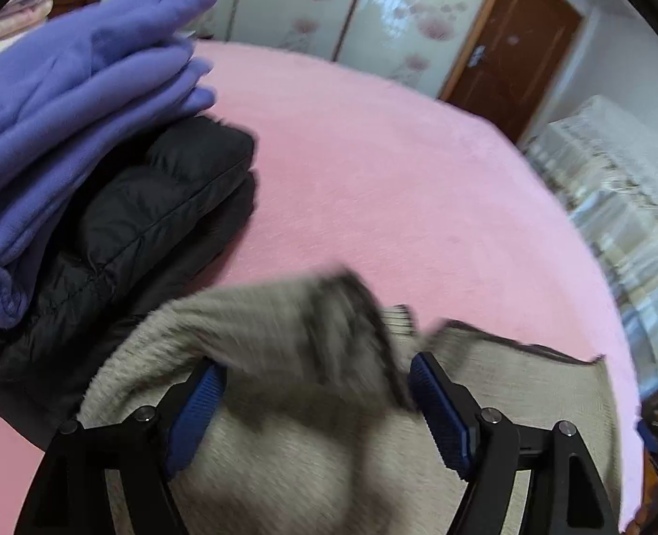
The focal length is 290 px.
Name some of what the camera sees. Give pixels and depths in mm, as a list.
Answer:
- pink bed (387, 187): 362 mm
- beige knit cardigan (298, 432): 143 mm

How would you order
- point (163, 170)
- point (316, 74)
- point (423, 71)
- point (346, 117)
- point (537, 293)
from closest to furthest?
point (163, 170) < point (537, 293) < point (346, 117) < point (316, 74) < point (423, 71)

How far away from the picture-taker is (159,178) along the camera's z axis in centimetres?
13.1

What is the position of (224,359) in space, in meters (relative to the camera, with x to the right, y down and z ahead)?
(-0.041, 0.036, 0.106)

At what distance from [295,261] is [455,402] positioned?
0.180 meters

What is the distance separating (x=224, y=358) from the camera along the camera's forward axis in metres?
0.106

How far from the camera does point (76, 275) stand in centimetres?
8.6

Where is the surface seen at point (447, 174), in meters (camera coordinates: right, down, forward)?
(0.208, -0.165, 0.465)

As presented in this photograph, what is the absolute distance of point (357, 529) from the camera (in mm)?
110

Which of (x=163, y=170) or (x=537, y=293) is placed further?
(x=537, y=293)

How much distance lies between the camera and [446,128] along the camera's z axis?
70.2 centimetres

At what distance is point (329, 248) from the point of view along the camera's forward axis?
0.259 m

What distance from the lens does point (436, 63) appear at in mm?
1346

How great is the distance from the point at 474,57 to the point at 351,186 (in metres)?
2.371

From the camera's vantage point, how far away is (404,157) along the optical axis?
450mm

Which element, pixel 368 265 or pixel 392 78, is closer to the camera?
pixel 368 265

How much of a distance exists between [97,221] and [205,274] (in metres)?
0.110

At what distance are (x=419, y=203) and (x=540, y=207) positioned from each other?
44.8cm
